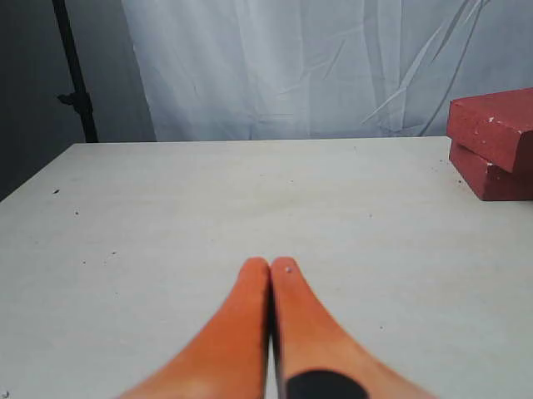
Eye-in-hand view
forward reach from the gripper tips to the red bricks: 356 millimeters
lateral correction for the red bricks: Right
